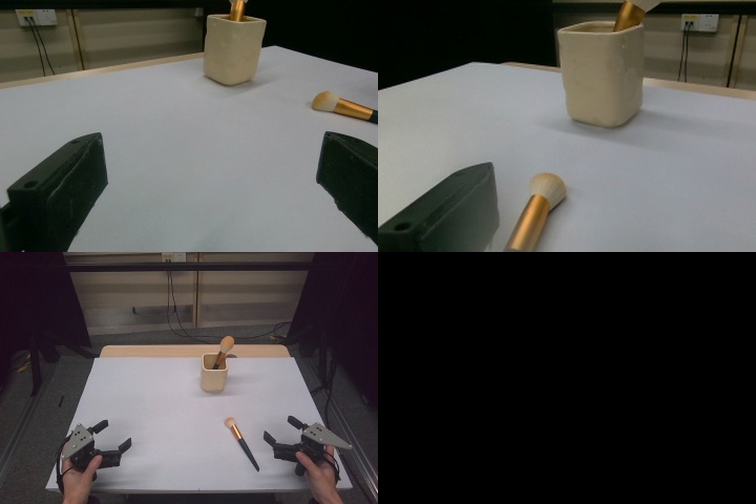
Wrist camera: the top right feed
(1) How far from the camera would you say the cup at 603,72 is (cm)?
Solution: Approximately 29.6 centimetres.
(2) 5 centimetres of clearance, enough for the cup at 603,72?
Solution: nope
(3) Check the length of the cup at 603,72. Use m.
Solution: Estimated 0.134 metres.
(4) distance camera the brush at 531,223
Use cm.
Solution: About 18.8 centimetres.
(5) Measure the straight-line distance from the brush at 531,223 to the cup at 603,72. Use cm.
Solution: roughly 17.8 centimetres
